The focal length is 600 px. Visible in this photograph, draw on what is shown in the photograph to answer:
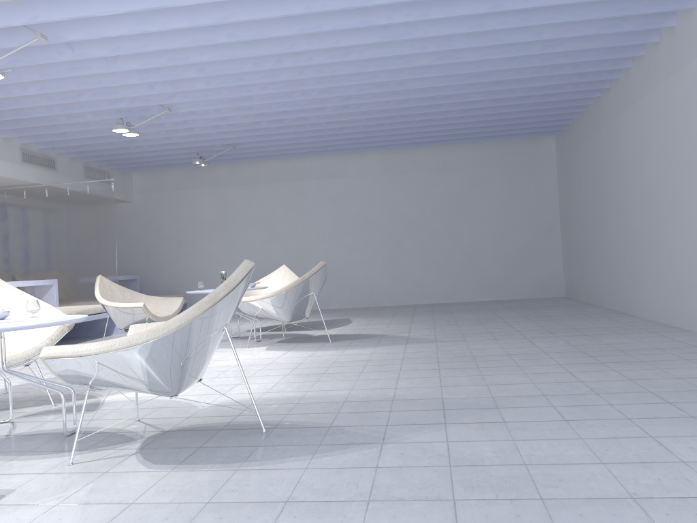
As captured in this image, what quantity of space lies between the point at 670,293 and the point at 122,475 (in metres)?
4.81

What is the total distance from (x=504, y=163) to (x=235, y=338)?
17.6ft

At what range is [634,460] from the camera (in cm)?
200

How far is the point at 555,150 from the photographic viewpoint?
31.0 ft

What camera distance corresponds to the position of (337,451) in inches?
90.6

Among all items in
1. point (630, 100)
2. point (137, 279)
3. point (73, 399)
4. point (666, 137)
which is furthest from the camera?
point (137, 279)

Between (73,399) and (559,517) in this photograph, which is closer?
(559,517)

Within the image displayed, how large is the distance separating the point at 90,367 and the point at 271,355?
2.75 m

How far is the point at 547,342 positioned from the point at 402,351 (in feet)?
3.72

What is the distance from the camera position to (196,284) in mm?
10197

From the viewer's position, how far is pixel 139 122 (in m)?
6.89

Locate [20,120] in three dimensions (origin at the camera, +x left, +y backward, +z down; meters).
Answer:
(3.65, -6.71, -1.57)

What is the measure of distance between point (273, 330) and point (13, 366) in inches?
145

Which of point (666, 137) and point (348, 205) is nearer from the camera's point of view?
point (666, 137)

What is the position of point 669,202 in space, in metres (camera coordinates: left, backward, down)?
(-2.76, -5.19, -0.51)

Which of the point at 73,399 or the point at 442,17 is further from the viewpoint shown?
the point at 442,17

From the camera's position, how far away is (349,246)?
32.4 ft

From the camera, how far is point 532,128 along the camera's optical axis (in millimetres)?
8709

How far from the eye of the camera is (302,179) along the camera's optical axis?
9.96 m

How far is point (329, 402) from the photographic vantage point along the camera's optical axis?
10.2 feet

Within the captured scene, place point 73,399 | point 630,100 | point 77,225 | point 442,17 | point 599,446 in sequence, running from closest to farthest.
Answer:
point 599,446, point 73,399, point 442,17, point 630,100, point 77,225

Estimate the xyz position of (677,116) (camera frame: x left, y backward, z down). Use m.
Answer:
(-2.68, -4.92, -1.18)

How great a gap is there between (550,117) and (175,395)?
6931 mm
